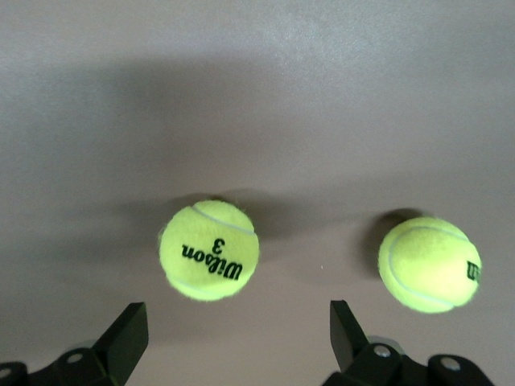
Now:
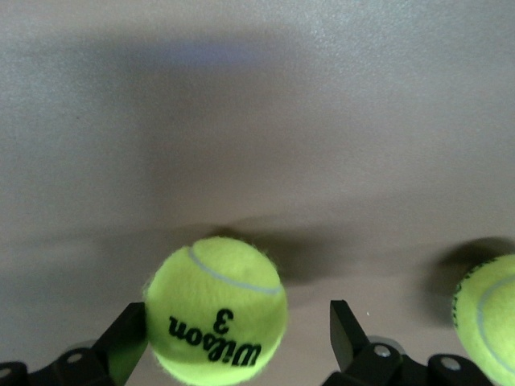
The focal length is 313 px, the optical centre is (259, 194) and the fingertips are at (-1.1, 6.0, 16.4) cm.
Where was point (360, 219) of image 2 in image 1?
[313, 192]
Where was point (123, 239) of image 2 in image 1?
[141, 207]
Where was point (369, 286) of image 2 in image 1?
[320, 244]
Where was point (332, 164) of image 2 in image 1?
[293, 152]
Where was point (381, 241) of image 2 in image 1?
[328, 209]
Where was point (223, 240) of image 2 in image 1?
[215, 201]
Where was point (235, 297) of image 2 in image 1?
[225, 232]
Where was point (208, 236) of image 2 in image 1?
[205, 200]
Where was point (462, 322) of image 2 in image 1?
[380, 263]
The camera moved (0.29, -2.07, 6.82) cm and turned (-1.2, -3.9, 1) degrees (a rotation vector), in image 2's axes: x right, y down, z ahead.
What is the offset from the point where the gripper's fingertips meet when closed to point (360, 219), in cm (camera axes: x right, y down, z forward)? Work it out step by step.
In image 1: (313, 192)
Lens distortion: small
Without the rotation = (313, 192) rotated by (1.2, 3.9, -1) degrees = (335, 184)
Shift in y = 184 − 219 = -35 px
Pixels from centre = 184 − 194 = -10 px
Depth = (focal length × move down − pixels from centre × move ahead) / shift = (313 × (-2.07) − (-10) × 6.82) / (-35) = (-647.91 − (-68.2)) / (-35) = -579.71 / (-35) = 16.6 cm
Right of the camera = (x − centre x) × depth / focal length = (360 − 259) × 16.6 / 313 = 5.4 cm
Down from the camera = (y − centre y) × depth / focal length = (219 − 194) × 16.6 / 313 = 1.3 cm
Offset = (right, down, depth) − fingertips = (5.4, 1.3, 16.6) − (-1.1, 6.0, 16.4) = (6.5, -4.7, 0.2) cm
Between the fingers? no
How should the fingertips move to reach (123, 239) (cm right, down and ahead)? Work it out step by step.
In image 1: (141, 207)
Lens distortion: small
Without the rotation = (141, 207) rotated by (1.2, 3.9, -1) degrees = (165, 202)
Shift in x = 165 − 123 = 42 px
Pixels from centre = 165 − 259 = -94 px
Depth = (focal length × move right − pixels from centre × move ahead) / shift = (313 × 0.29 − (-94) × 6.82) / 42 = (90.77 − (-641.08)) / 42 = 731.85 / 42 = 17.4 cm
Right of the camera = (x − centre x) × depth / focal length = (123 − 259) × 17.4 / 313 = -7.6 cm
Down from the camera = (y − centre y) × depth / focal length = (239 − 194) × 17.4 / 313 = 2.5 cm
Offset = (right, down, depth) − fingertips = (-7.6, 2.5, 17.4) − (-1.1, 6.0, 16.4) = (-6.5, -3.5, 1.0) cm
Between the fingers? no
